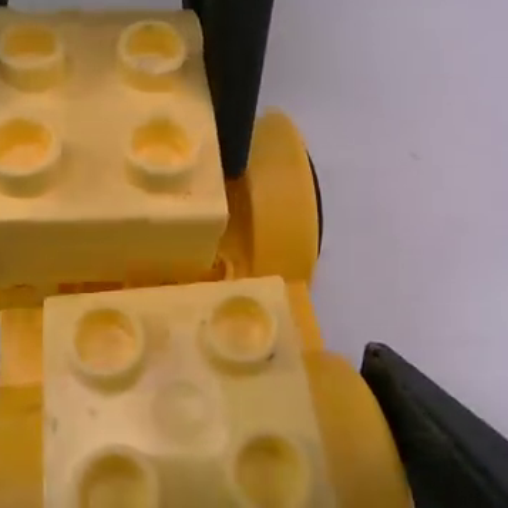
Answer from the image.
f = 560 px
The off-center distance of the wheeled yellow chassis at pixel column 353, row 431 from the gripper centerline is 2.2 cm to the right.
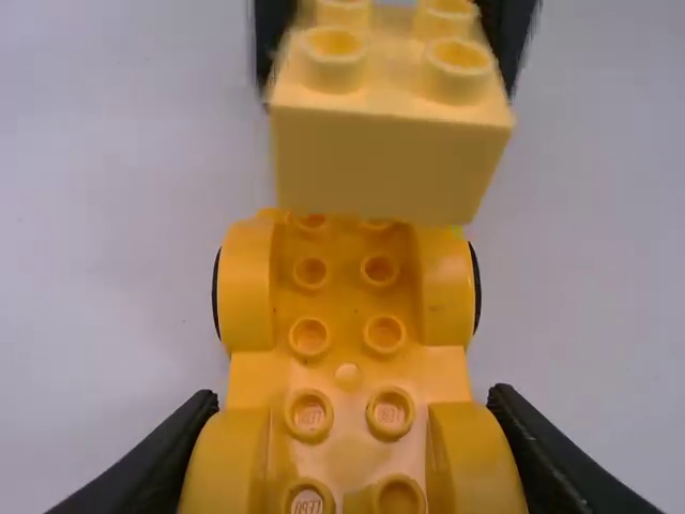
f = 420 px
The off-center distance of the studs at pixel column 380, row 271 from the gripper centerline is 0.6 cm to the right.
